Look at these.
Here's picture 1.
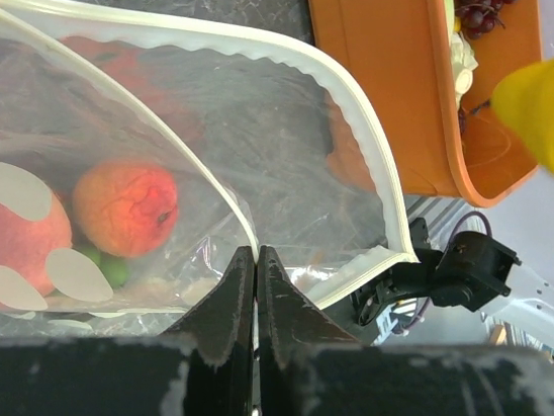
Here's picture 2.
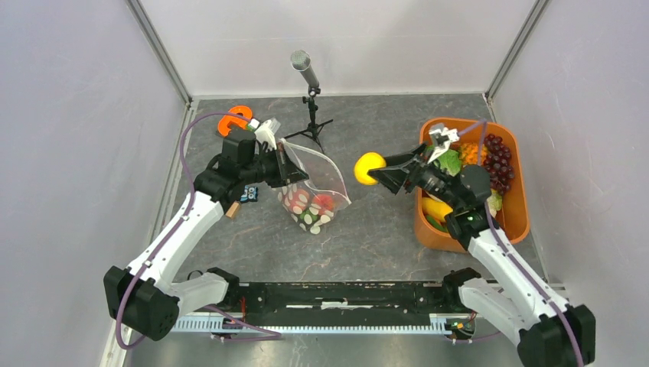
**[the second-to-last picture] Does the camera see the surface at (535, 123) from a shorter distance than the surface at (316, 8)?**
Yes

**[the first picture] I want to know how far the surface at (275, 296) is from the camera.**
The surface at (275, 296) sits about 9.8 cm away.

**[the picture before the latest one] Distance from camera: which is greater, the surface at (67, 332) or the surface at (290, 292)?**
Farther: the surface at (67, 332)

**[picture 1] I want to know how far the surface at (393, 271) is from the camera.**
Roughly 57.7 cm.

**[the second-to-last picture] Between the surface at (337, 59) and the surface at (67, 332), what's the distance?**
About 36.8 cm apart.

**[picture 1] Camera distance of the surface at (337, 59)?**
I'd estimate 47.1 cm.

